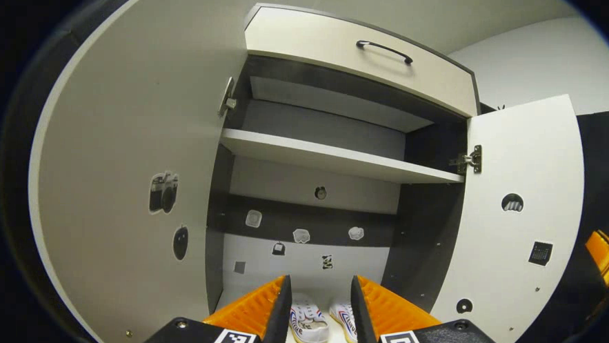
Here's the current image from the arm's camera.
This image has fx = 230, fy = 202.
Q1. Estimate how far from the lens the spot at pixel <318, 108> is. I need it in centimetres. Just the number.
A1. 56.7

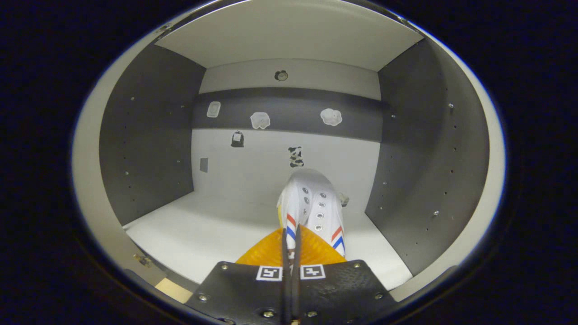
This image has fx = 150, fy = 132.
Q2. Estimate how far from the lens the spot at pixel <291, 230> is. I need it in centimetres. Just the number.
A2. 12.5

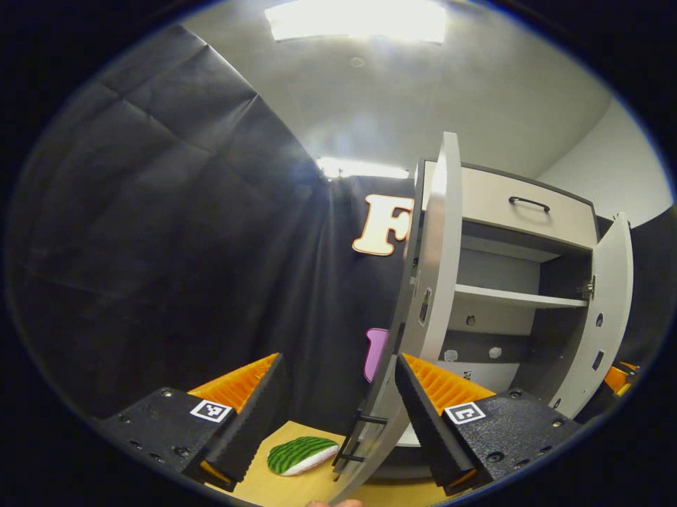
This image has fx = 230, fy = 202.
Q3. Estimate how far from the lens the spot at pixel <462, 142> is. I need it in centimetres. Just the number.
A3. 178.5

